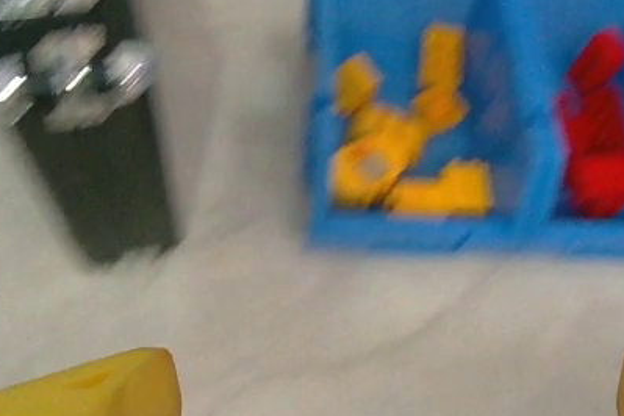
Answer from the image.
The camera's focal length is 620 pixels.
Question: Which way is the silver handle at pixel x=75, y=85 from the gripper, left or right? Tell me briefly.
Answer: Left, no doubt.

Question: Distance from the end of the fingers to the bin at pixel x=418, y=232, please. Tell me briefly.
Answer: approx 328 millimetres

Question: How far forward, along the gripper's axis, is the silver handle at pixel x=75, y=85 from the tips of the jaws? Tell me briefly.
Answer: About 163 millimetres.

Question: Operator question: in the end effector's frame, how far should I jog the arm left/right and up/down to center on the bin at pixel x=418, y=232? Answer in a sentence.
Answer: Move 17 millimetres right and 162 millimetres down.

